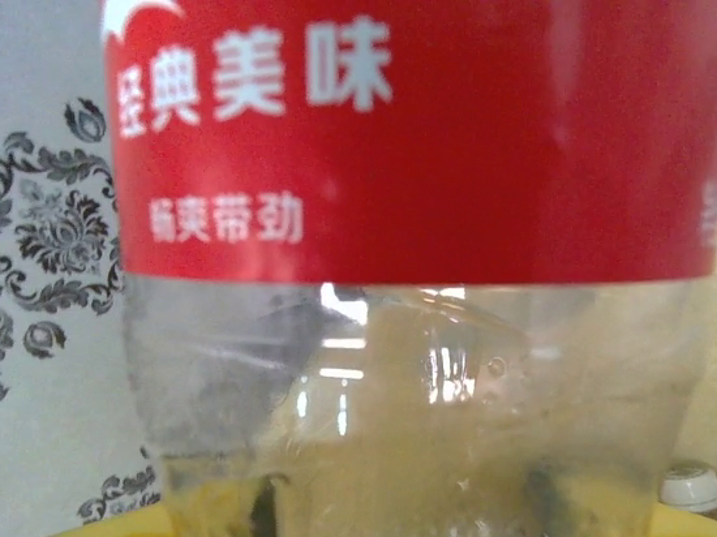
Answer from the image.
The white bottle cap: still ahead of the fingertips after they advance 10 cm in the direction they face?
A: No B: Yes
-> B
Find the left/right offset of the white bottle cap relative to the tips of the gripper.
A: right by 14.6 cm B: left by 14.6 cm
-> A
